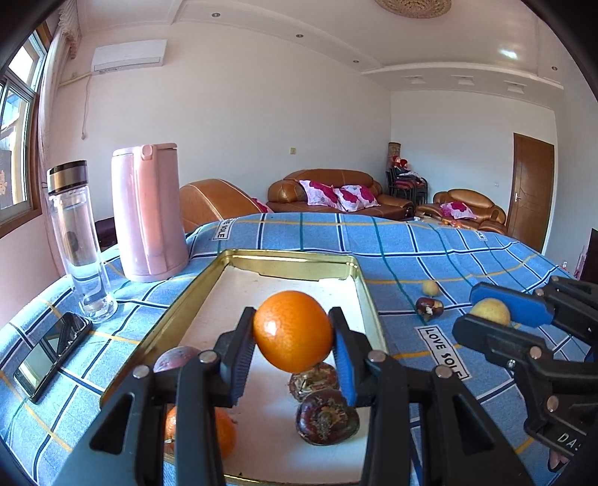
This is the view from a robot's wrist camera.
Question: How far from the camera would you say the spot at (141, 157) is?
Answer: roughly 22.9 centimeters

Question: the depth at the spot at (413, 177)?
Answer: roughly 347.6 centimeters

Question: camera to the spot at (164, 135) distance pls
Answer: roughly 183.1 centimeters

Question: Looking at this photo, what's the depth of the spot at (190, 255)?
Answer: roughly 43.1 centimeters

Question: distance from camera to the spot at (356, 96)?
Answer: roughly 313.4 centimeters

Question: What distance is there between the spot at (356, 96) and the spot at (164, 135)?
Answer: roughly 313.6 centimeters

Question: distance from the spot at (141, 157) to the spot at (413, 177)?
Answer: roughly 419.7 centimeters

